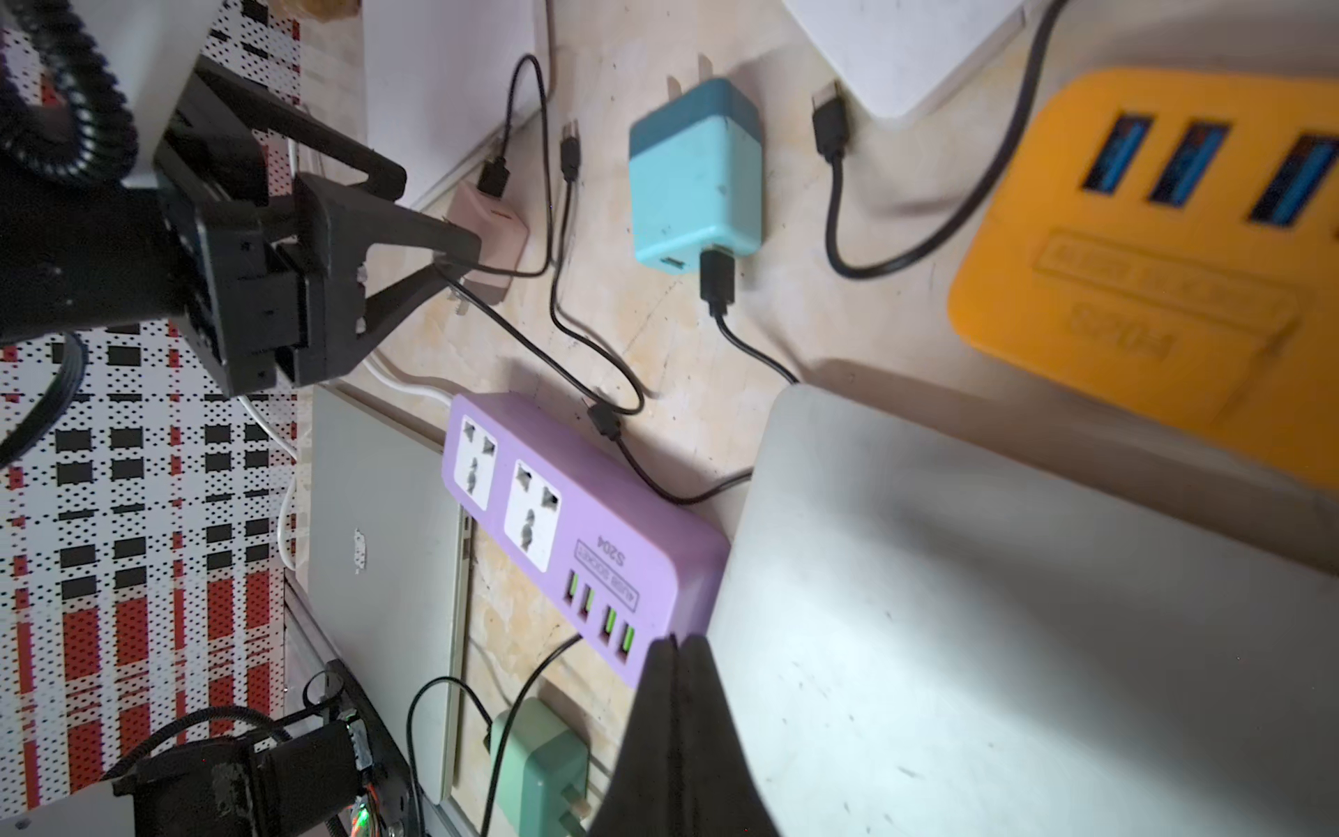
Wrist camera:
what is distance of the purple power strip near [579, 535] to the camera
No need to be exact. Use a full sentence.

In this image, the depth of the purple power strip near [579, 535] is roughly 7 inches.

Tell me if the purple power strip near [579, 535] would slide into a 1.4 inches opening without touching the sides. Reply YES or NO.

NO

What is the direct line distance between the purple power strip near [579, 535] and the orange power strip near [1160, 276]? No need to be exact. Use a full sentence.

The direct distance between the purple power strip near [579, 535] and the orange power strip near [1160, 276] works out to 7 inches.

